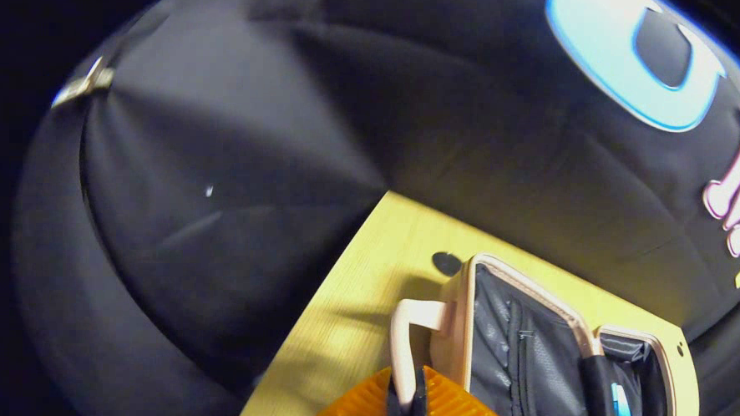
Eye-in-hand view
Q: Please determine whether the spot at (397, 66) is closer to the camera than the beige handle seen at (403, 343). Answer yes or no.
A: no
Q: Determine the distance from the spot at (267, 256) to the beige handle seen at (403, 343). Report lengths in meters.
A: 0.381 meters
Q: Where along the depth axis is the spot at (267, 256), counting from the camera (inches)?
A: 17.5 inches
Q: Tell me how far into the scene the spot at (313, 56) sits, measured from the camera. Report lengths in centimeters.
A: 30.3 centimeters
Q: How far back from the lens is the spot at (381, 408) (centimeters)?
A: 8.0 centimeters
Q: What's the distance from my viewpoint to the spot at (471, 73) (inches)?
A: 10.2 inches
